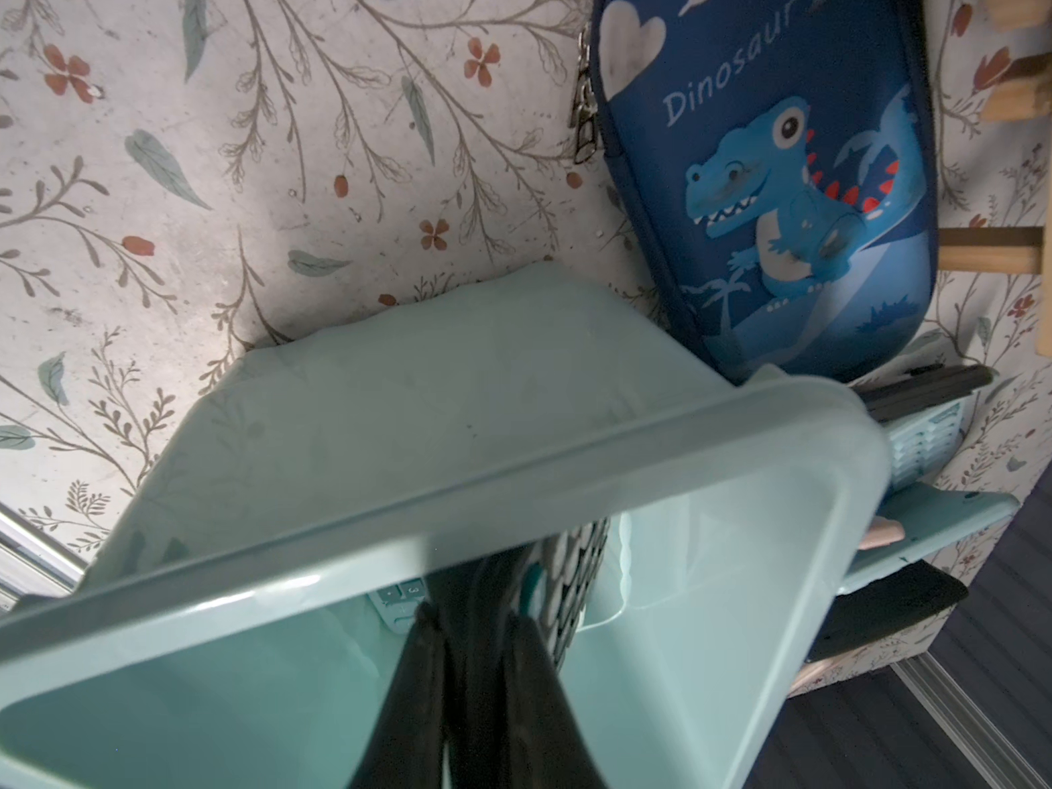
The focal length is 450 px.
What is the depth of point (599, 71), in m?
0.154
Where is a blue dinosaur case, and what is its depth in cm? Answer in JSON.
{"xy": [760, 89], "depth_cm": 15.6}
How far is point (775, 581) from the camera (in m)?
0.135
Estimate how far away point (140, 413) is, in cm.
22.2
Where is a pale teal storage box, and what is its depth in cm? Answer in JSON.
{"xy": [103, 670], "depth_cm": 8.7}
